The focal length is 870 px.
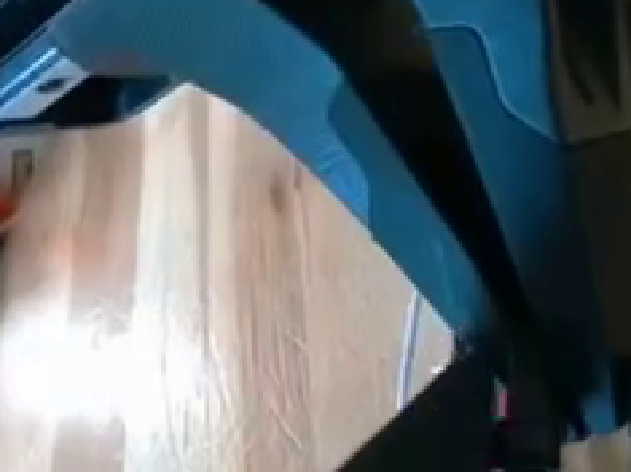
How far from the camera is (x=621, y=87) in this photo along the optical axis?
104mm

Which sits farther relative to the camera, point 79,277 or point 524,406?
point 79,277

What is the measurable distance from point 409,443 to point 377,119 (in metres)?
0.042

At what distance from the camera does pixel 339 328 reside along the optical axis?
0.849 feet

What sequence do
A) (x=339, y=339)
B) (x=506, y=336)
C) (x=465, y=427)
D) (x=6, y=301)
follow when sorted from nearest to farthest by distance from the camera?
(x=465, y=427) < (x=506, y=336) < (x=339, y=339) < (x=6, y=301)

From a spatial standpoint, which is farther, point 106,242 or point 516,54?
point 106,242

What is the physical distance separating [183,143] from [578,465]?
0.816 feet

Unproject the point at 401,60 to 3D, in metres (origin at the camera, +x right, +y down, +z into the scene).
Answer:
(0.011, -0.022, 0.110)

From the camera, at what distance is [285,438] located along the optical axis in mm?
255

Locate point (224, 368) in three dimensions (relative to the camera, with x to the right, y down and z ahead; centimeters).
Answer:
(-2.8, 4.3, 29.2)

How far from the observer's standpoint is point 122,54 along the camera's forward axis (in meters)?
0.115

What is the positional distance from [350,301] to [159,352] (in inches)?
3.65

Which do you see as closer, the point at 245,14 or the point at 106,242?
the point at 245,14

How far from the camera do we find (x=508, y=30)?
0.296ft

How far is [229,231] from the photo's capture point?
1.071 feet

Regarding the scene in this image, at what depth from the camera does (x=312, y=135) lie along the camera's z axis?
0.356 ft

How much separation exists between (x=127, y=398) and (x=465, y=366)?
0.249m

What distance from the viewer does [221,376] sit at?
0.291 m

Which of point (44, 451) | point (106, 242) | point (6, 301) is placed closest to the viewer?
point (44, 451)

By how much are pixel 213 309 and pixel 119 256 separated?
0.083 metres

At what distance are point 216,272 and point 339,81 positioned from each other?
22.2 cm

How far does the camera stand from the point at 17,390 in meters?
0.393

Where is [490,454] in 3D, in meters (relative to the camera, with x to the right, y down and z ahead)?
(0.015, 0.019, 0.073)
